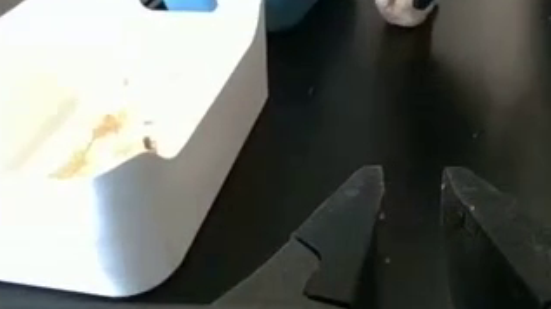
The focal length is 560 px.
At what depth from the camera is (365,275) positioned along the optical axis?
0.067 m

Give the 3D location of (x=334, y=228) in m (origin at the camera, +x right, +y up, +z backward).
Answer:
(0.008, -0.010, -0.077)

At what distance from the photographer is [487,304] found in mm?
76

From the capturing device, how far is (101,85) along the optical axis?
372 millimetres

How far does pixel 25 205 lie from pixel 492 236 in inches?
8.05

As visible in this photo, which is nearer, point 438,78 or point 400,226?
point 400,226

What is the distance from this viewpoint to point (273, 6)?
1.396 ft

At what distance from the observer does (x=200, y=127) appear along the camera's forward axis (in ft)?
0.914

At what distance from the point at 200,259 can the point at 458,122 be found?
0.557 ft

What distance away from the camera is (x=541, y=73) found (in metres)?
0.361

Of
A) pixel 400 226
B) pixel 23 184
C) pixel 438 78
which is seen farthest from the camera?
pixel 438 78

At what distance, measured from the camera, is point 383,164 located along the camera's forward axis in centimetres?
31.7

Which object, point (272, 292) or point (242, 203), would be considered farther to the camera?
point (242, 203)

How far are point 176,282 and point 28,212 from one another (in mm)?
73

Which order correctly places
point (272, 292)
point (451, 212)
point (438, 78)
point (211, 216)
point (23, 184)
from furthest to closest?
point (438, 78) > point (211, 216) > point (23, 184) > point (451, 212) > point (272, 292)

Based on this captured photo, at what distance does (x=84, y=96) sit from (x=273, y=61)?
0.131 metres

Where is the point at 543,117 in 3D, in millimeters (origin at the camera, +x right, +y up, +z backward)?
(165, 22, -326)

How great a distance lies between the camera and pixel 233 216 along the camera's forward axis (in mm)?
305

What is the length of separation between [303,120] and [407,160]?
7.5cm

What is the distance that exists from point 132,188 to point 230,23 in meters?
0.164

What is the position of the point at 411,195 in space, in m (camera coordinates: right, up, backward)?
(0.072, -0.022, -0.296)

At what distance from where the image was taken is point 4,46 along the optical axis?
33.4 centimetres

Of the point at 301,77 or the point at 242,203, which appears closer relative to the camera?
the point at 242,203
